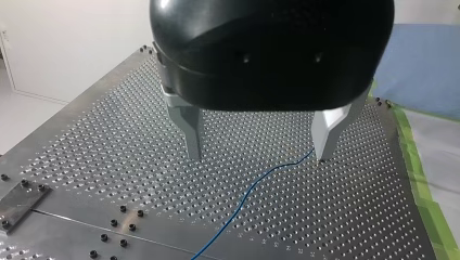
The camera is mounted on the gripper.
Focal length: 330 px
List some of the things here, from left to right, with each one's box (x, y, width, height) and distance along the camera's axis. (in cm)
metal bracket plate: [0, 180, 51, 55]; 51.8 cm
blue cloth: [373, 24, 87, 95]; 123.8 cm
green tape: [393, 104, 67, 156]; 60.3 cm

